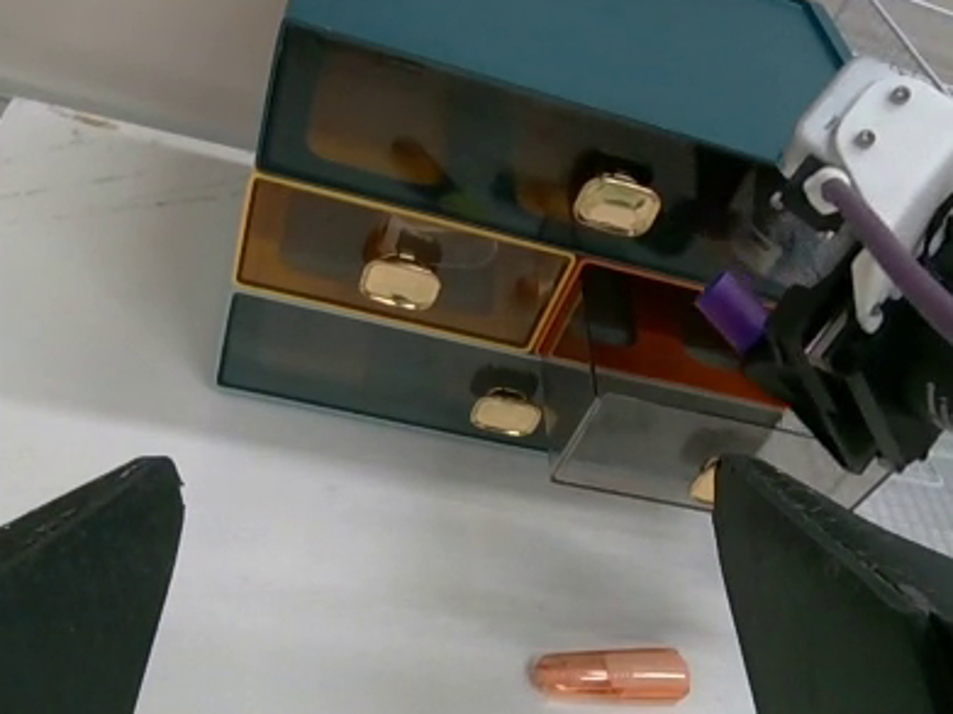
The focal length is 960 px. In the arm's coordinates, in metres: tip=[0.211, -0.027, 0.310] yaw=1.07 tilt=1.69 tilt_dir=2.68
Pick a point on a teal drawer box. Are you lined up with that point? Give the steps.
Teal drawer box: pixel (495, 64)
Going straight down, the gripper lands: below the image
Offset right in the image ≈ 0.037 m
Offset up in the image ≈ 0.301 m
Image right, in the arm's axes = (cos(yaw), sin(yaw)) = (cos(1.07), sin(1.07)) = (0.480, 0.877)
Image up, in the arm's axes = (-sin(yaw), cos(yaw)) = (-0.877, 0.480)
Move = offset right · image right + offset up · image up = 0.037 · (0.480, 0.877) + 0.301 · (-0.877, 0.480) = (-0.246, 0.177) m
New position = tip + move = (0.211, -0.027) + (-0.246, 0.177) = (-0.035, 0.150) m
Length of the move = √((-0.246)² + 0.177²) = 0.303 m
Lined up (within 0.02 m)? 0.303 ≥ 0.02, so no
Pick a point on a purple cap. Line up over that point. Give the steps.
Purple cap: pixel (727, 303)
Going straight down, the gripper lands: below the image
Offset right in the image ≈ 0.158 m
Offset up in the image ≈ 0.229 m
Image right, in the arm's axes = (cos(yaw), sin(yaw)) = (cos(1.07), sin(1.07)) = (0.480, 0.877)
Image up, in the arm's axes = (-sin(yaw), cos(yaw)) = (-0.877, 0.480)
Move = offset right · image right + offset up · image up = 0.158 · (0.480, 0.877) + 0.229 · (-0.877, 0.480) = (-0.125, 0.248) m
New position = tip + move = (0.211, -0.027) + (-0.125, 0.248) = (0.086, 0.221) m
Length of the move = √((-0.125)² + 0.248²) = 0.278 m
Lined up already (within 0.02 m)? 0.278 ≥ 0.02, so no
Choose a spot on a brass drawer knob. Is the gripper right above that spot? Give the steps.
Brass drawer knob: pixel (612, 205)
Going straight down, the gripper lands: below the image
Offset right in the image ≈ 0.107 m
Offset up in the image ≈ 0.279 m
Image right, in the arm's axes = (cos(yaw), sin(yaw)) = (cos(1.07), sin(1.07)) = (0.480, 0.877)
Image up, in the arm's axes = (-sin(yaw), cos(yaw)) = (-0.877, 0.480)
Move = offset right · image right + offset up · image up = 0.107 · (0.480, 0.877) + 0.279 · (-0.877, 0.480) = (-0.193, 0.228) m
New position = tip + move = (0.211, -0.027) + (-0.193, 0.228) = (0.018, 0.201) m
Length of the move = √((-0.193)² + 0.228²) = 0.299 m
Lined up (within 0.02 m)? 0.299 ≥ 0.02, so no
